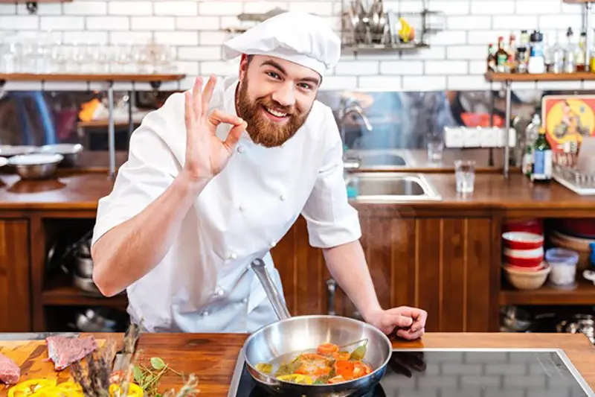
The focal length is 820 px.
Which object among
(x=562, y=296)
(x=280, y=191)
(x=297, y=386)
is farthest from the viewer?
(x=562, y=296)

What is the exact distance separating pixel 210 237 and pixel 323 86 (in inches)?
94.2

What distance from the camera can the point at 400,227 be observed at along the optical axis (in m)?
4.03

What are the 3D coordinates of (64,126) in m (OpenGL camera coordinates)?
(-1.39, 0.43, -4.84)

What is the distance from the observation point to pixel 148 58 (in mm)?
4637

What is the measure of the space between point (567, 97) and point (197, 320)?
301cm

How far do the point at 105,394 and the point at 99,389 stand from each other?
0.04 ft

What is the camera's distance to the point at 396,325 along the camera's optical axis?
227cm

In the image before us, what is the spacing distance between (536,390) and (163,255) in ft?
3.21

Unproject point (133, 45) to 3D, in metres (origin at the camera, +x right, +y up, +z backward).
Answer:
(-0.95, 0.89, -4.74)

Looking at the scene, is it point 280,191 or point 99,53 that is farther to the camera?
point 99,53

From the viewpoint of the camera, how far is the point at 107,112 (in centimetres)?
483

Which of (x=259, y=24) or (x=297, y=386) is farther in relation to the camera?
(x=259, y=24)

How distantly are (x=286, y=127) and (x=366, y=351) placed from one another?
68cm

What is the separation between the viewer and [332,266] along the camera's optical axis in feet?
9.20

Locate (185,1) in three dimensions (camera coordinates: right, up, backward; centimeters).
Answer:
(-65, 115, -476)

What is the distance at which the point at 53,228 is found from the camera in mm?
4215

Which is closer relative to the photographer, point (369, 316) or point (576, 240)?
point (369, 316)

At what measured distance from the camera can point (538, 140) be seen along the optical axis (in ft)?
15.0

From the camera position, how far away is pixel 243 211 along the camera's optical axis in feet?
8.48

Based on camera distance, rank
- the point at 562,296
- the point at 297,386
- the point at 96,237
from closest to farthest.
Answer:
the point at 297,386 < the point at 96,237 < the point at 562,296

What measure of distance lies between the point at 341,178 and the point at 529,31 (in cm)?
242

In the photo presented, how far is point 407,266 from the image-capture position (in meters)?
4.05
